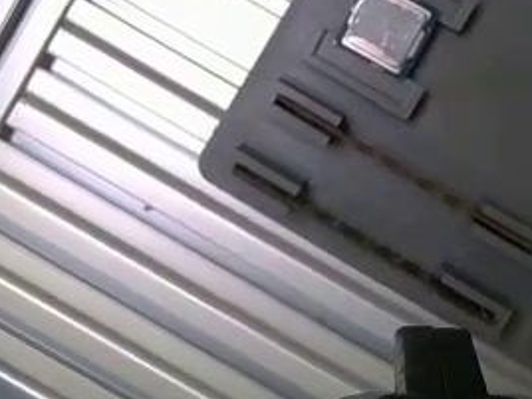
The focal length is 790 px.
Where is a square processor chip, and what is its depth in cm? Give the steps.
Location: (390, 26)
Edges: (352, 7), (422, 47)
Apparent size = √((422 − 352)² + (47 − 7)²) = 81 px
Real size ≈ 3.7 cm
Depth = focal length × real size ÷ apparent size = 790 × 3.7 ÷ 81 = 36.1 cm
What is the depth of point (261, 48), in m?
0.375
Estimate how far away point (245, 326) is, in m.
0.376
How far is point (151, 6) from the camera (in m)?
0.375
